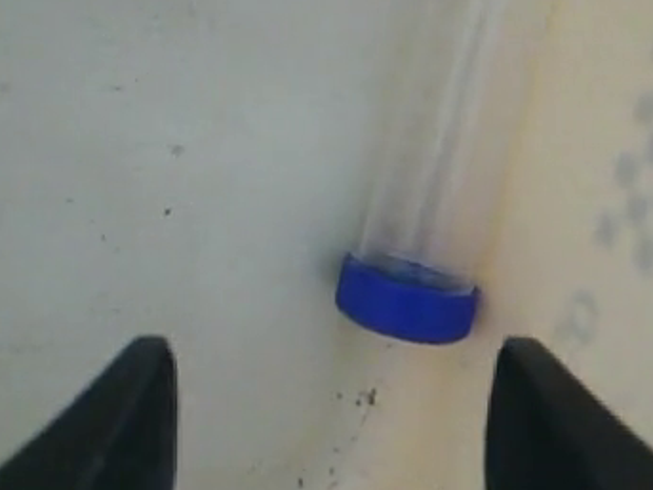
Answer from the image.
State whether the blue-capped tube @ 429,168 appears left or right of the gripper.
Easy: right.

